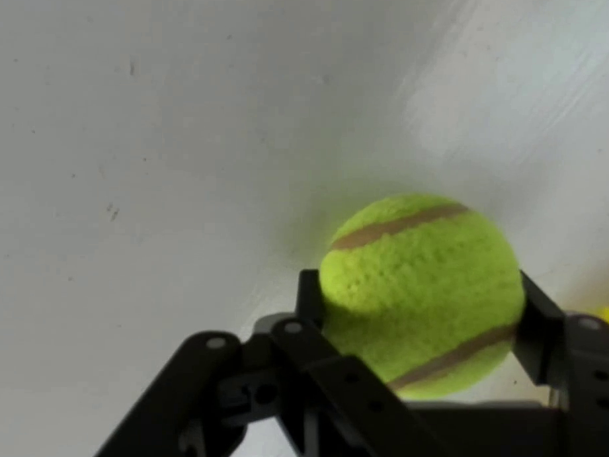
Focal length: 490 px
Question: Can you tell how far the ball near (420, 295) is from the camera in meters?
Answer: Around 0.130 m

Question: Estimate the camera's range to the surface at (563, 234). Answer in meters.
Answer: Around 0.183 m

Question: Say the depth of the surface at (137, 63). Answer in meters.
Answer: Around 0.160 m

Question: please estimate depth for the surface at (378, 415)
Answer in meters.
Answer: Around 0.084 m

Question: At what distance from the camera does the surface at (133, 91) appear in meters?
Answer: Around 0.164 m

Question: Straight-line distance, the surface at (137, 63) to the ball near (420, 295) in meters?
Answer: Around 0.115 m

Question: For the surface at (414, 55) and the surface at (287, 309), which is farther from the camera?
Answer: The surface at (287, 309)

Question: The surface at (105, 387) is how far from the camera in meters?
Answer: Around 0.213 m

